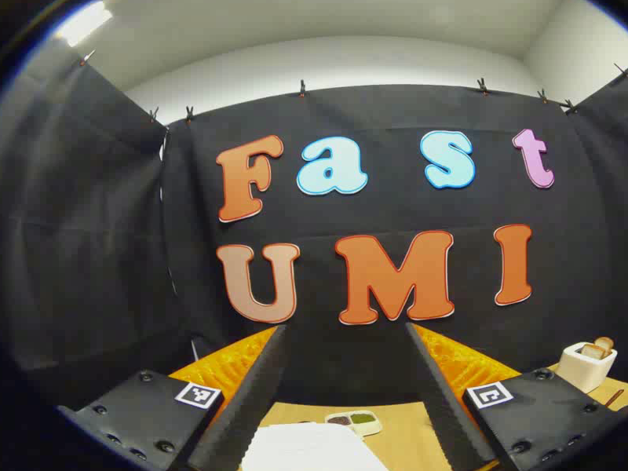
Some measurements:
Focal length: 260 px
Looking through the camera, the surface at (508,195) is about 54.1 cm away.
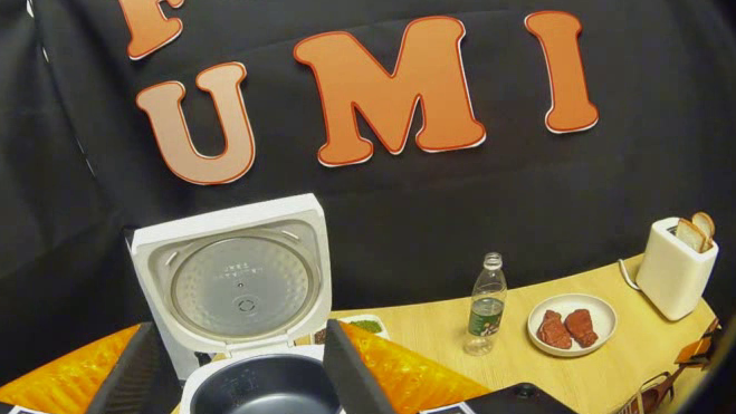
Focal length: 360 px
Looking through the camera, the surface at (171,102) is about 73.3 cm away.
